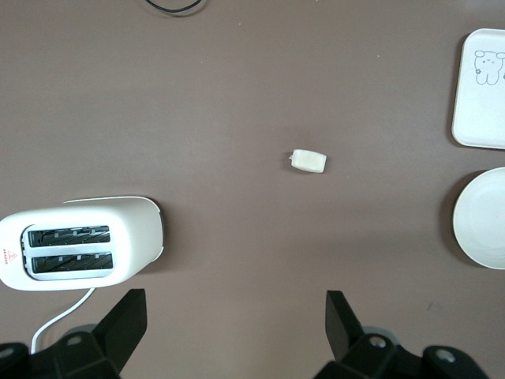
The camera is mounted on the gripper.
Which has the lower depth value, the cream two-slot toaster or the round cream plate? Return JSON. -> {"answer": "cream two-slot toaster"}
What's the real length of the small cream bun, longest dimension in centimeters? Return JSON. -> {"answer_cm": 6.9}
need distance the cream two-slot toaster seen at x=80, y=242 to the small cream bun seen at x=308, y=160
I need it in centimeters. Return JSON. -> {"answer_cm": 42.6}
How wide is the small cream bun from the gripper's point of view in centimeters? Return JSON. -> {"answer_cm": 3.7}
